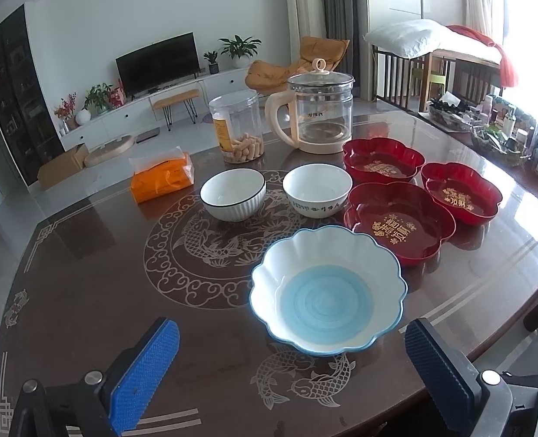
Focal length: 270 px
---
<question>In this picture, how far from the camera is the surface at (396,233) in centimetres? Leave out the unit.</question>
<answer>37.9</answer>
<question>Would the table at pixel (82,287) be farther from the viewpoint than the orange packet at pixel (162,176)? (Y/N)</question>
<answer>N</answer>
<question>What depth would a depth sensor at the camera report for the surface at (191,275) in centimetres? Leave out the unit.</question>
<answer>38.6</answer>
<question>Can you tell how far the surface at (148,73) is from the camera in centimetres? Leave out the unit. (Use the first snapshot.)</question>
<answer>233.2</answer>
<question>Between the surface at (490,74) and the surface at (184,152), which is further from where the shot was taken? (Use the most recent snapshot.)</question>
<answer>surface at (490,74)</answer>
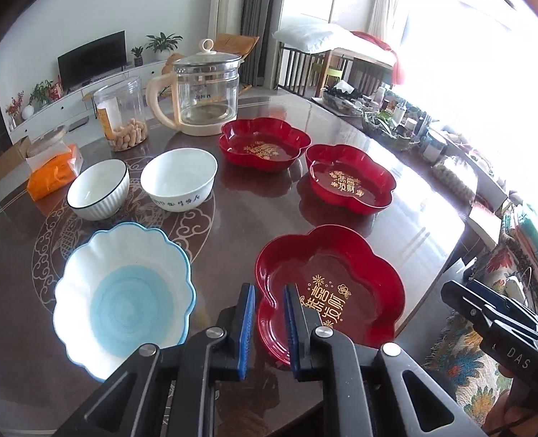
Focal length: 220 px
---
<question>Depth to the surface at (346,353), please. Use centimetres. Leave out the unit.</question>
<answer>6.0</answer>
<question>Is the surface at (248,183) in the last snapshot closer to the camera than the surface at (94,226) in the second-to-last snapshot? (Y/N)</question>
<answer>Y</answer>
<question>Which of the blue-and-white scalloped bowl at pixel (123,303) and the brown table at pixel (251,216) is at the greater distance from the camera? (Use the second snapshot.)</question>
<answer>brown table</answer>
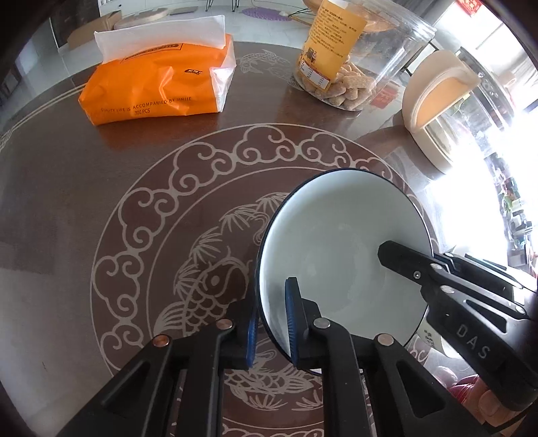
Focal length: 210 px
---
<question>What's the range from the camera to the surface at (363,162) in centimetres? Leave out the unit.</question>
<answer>19.1</answer>
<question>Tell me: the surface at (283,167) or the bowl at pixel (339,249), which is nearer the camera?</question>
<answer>bowl at pixel (339,249)</answer>
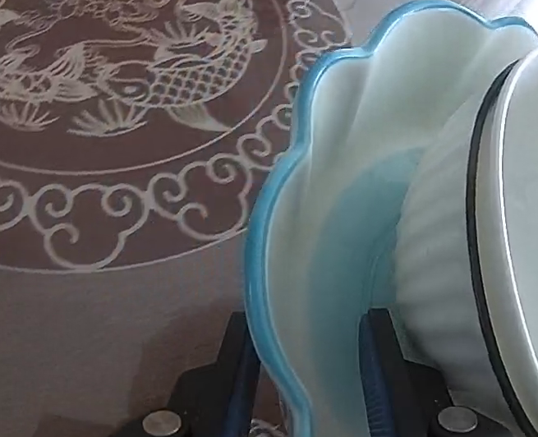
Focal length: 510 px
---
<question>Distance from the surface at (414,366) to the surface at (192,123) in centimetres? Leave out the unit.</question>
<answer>20.5</answer>
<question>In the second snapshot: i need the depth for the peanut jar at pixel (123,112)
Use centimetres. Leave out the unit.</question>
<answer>35.7</answer>
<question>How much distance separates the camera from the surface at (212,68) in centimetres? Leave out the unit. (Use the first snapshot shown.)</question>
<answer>252.5</answer>
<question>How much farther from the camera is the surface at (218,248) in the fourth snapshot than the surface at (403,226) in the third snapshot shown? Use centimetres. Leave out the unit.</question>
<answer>12.2</answer>
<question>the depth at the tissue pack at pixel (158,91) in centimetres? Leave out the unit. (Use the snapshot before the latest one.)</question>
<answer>12.5</answer>
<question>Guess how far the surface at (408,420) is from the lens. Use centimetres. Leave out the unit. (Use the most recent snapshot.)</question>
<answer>7.9</answer>
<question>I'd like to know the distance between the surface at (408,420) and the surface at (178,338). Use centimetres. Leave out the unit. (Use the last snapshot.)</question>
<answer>15.2</answer>
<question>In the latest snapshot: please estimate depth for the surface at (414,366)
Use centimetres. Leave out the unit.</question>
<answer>9.2</answer>
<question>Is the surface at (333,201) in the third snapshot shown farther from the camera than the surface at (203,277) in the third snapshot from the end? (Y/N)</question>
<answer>N</answer>
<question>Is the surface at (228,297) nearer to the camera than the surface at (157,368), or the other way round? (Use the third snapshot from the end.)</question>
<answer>surface at (157,368)</answer>
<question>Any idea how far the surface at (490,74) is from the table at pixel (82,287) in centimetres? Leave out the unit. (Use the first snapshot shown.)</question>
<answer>364.5</answer>
